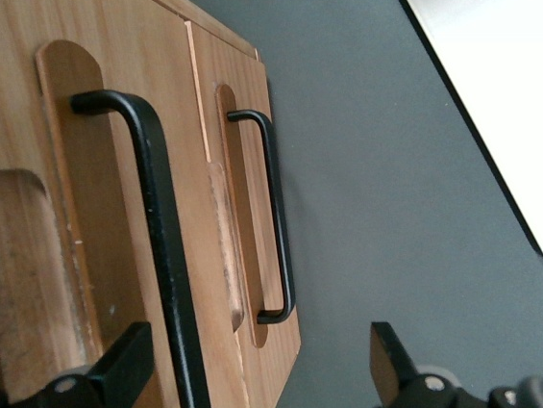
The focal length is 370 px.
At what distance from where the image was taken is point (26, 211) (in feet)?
0.429

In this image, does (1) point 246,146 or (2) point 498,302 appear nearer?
(1) point 246,146

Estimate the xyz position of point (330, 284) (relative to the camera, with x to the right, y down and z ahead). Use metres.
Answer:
(0.067, 0.092, 0.422)

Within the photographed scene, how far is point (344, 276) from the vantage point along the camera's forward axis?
415mm

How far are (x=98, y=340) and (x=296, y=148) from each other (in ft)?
0.986

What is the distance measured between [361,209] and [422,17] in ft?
0.637

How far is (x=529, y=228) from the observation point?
1.134ft

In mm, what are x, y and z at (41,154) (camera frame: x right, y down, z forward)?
(-82, -18, 134)

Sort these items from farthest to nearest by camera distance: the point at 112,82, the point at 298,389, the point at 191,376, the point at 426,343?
1. the point at 298,389
2. the point at 426,343
3. the point at 112,82
4. the point at 191,376

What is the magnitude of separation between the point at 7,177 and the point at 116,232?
0.151 feet

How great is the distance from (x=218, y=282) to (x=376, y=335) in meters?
0.150

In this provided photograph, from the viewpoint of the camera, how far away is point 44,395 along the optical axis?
0.316 ft

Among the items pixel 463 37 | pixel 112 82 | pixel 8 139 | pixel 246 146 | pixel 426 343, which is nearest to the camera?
pixel 8 139

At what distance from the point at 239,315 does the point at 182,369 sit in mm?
138

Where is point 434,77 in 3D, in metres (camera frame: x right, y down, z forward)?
(0.158, -0.122, 0.351)

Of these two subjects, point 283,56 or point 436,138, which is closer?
point 436,138

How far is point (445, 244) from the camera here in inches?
14.77

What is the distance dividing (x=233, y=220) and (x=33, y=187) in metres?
0.161

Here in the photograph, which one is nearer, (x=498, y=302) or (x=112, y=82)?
(x=112, y=82)

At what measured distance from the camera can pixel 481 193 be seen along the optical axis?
35.7 centimetres

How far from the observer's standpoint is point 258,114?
27.9cm

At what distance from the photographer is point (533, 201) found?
0.342 m

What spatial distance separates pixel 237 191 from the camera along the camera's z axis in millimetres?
290
